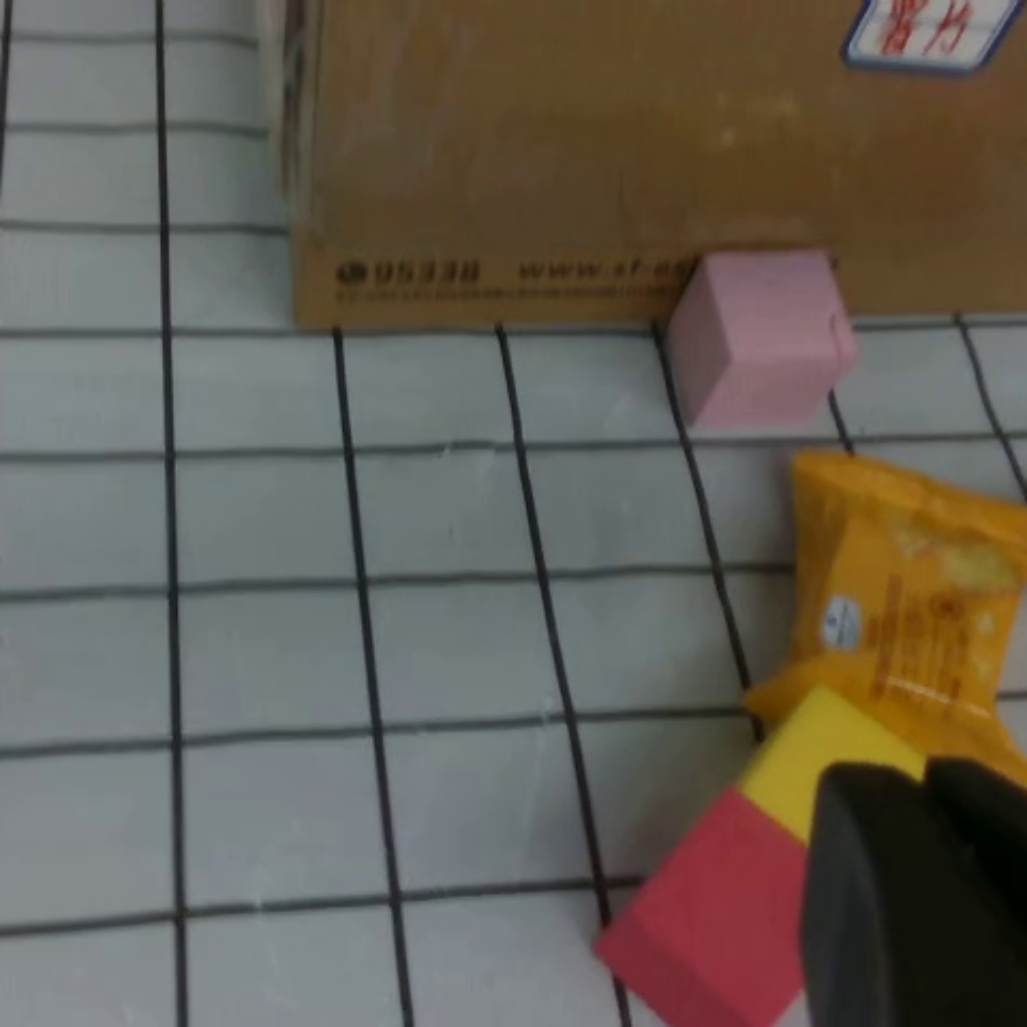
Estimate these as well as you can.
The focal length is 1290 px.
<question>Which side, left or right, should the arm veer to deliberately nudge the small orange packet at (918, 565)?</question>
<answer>right</answer>
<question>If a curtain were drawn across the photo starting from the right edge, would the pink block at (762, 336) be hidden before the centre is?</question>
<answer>yes</answer>
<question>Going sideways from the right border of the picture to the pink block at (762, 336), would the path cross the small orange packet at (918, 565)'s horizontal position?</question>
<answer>yes</answer>
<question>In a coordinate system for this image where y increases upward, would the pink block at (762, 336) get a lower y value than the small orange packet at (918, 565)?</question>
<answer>no</answer>
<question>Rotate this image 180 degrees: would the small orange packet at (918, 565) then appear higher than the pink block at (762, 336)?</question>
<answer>yes</answer>
